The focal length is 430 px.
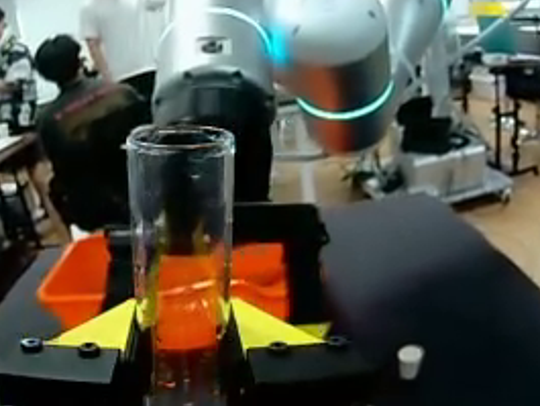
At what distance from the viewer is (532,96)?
2504 millimetres

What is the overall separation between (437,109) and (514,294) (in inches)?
84.58

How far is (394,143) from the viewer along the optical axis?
8.478 ft

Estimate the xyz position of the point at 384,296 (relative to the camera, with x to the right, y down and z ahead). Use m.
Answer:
(0.135, 0.110, 0.487)

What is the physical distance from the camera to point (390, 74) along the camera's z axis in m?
0.39

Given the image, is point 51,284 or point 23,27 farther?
point 23,27

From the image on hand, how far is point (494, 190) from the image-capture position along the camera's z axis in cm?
215.5

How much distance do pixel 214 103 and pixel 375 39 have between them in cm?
18.4

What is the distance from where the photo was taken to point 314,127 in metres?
0.42

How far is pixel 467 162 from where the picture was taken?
209.7 cm

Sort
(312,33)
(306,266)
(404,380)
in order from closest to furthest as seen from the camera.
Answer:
1. (306,266)
2. (312,33)
3. (404,380)

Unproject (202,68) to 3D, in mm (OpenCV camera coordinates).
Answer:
(-45, -93, 287)

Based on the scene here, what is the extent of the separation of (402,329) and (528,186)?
2339 mm

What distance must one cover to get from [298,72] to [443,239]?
13.78 inches

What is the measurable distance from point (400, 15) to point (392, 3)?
0.02 m

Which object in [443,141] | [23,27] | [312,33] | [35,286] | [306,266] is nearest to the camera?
[306,266]

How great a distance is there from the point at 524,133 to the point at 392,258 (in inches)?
119.94

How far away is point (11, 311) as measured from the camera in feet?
1.69

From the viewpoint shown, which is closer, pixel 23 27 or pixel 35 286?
pixel 35 286

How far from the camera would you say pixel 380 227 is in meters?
0.64

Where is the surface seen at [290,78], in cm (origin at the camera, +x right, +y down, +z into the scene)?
(2.0, -10.9, 37.6)

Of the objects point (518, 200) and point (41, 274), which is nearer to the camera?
point (41, 274)

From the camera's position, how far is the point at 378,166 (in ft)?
8.34
